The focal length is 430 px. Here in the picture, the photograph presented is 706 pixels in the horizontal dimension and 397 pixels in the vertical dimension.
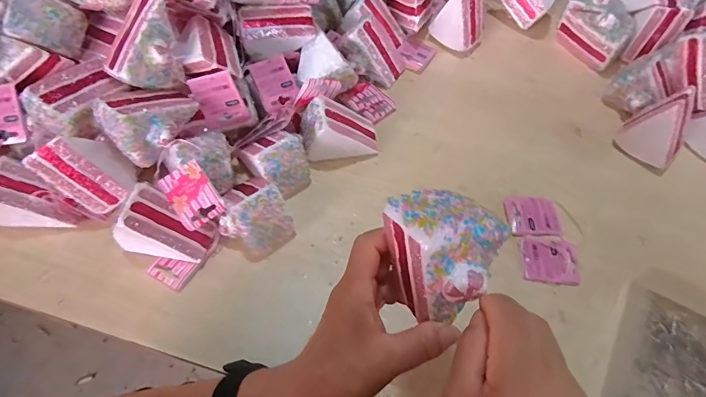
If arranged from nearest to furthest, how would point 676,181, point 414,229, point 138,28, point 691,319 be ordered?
point 414,229, point 138,28, point 691,319, point 676,181

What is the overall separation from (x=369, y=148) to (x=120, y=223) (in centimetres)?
26.9

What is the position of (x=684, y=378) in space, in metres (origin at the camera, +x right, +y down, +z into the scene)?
(0.317, 0.172, 0.406)

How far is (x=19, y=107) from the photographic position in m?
0.407

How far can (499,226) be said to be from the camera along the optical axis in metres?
0.256

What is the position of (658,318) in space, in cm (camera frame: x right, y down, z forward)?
(31.2, 12.2, 43.5)

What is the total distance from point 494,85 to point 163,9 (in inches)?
16.47

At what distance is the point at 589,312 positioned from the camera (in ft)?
1.429

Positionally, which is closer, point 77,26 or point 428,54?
point 77,26

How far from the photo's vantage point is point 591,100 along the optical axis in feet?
1.909

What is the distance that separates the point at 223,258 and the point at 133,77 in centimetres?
19.3

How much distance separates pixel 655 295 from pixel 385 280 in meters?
0.324

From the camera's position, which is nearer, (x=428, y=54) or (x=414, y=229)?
(x=414, y=229)

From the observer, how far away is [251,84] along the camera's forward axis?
0.475 metres

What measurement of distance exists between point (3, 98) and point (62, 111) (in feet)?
0.266

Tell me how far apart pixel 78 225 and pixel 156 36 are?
20.6cm

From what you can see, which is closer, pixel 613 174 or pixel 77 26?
pixel 77 26

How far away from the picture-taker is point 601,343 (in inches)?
16.58

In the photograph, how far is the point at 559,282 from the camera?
0.444 metres

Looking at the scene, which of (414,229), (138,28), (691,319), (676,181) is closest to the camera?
(414,229)

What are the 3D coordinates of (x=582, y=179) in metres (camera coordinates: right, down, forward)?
(0.278, -0.023, 0.515)

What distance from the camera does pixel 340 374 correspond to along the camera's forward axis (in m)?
0.259

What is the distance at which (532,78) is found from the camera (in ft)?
1.960
